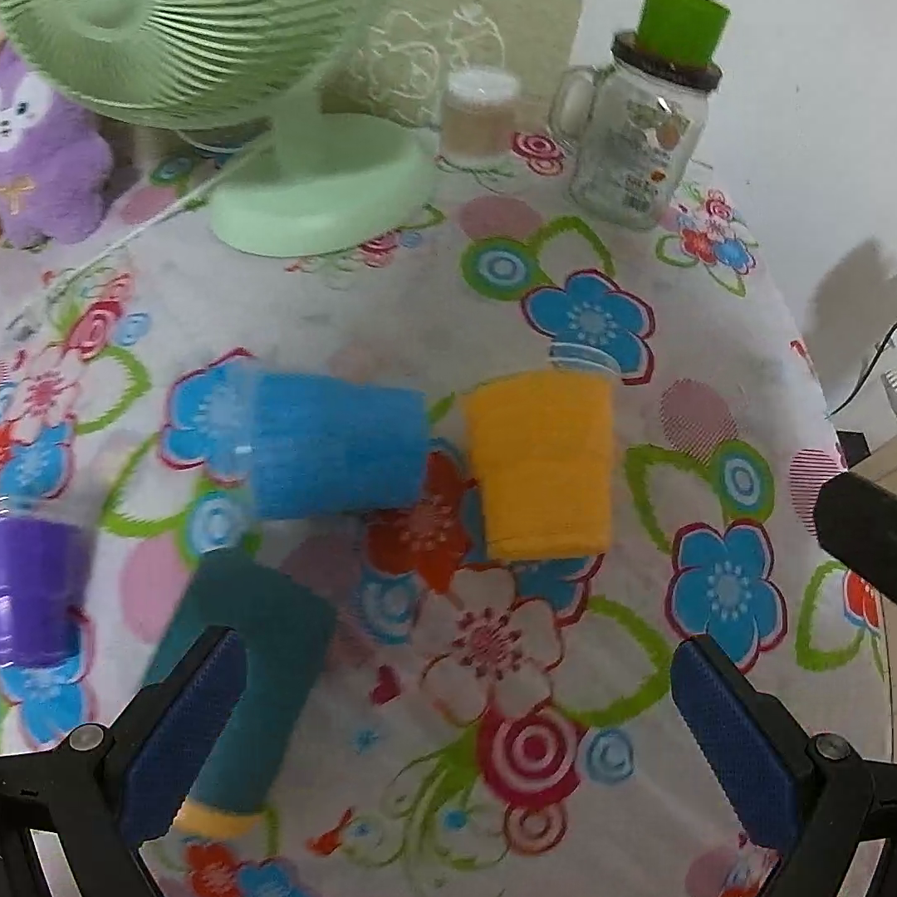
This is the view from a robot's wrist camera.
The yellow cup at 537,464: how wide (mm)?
Probably around 61 millimeters.
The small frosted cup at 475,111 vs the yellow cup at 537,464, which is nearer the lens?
Looks like the yellow cup.
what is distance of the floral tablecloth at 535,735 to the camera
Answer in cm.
The camera is 21.0 centimeters from the floral tablecloth at 535,735.
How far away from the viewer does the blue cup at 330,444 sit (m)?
It's 0.194 meters away.
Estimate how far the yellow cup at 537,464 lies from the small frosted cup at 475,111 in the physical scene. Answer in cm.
approx 27.8 centimeters
